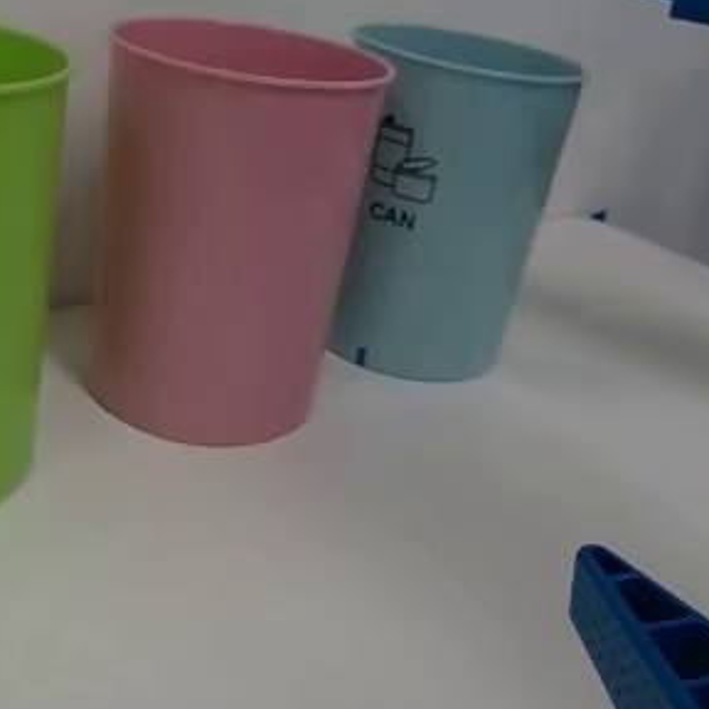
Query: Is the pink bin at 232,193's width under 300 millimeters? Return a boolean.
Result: true
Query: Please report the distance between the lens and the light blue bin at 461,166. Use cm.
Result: 59 centimeters.
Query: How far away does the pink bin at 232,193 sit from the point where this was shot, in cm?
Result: The depth is 48 centimeters.
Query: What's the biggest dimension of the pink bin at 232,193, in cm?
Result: around 26 centimeters
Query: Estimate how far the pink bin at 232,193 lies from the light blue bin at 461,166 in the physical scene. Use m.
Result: About 0.18 meters apart.
